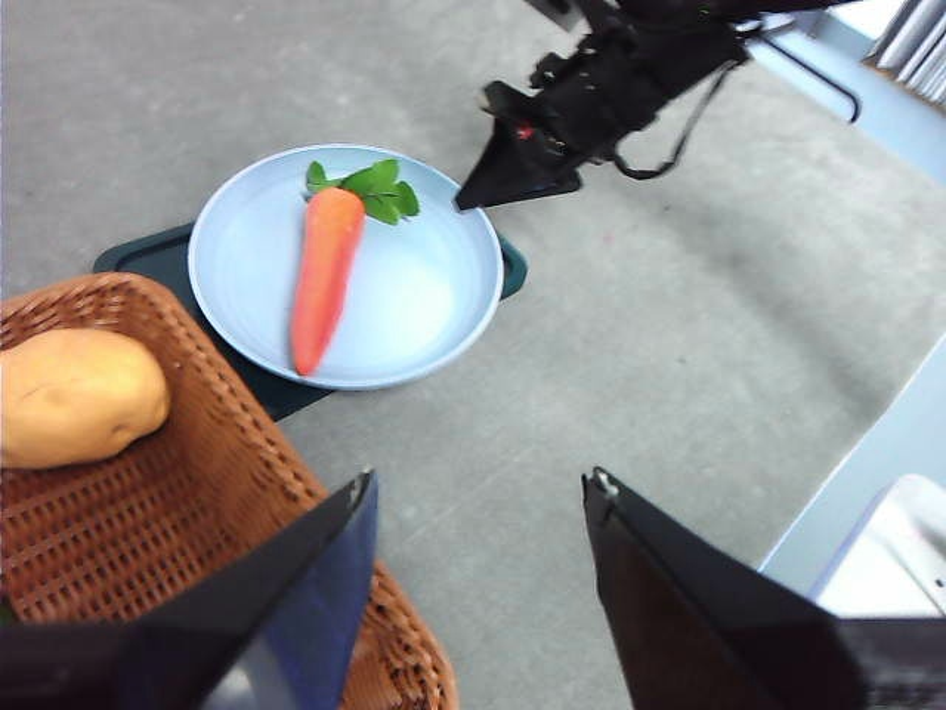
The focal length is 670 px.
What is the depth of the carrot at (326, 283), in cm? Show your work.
Physical size ≈ 3.2 cm
Opposite edges: (299, 276), (346, 288)
Apparent size = √((346 − 299)² + (288 − 276)²) = 49 px
Distance = focal length × physical size ÷ apparent size = 670 × 3.2 ÷ 49 = 43.8 cm
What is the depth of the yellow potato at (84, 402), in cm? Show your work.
Physical size ≈ 6.4 cm
Opposite edges: (84, 329), (84, 462)
Apparent size = 462 − 329 = 133 px
Distance = focal length × physical size ÷ apparent size = 670 × 6.4 ÷ 133 = 32.2 cm
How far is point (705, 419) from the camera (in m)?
0.487
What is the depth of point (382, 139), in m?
0.594
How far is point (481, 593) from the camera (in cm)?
36.9
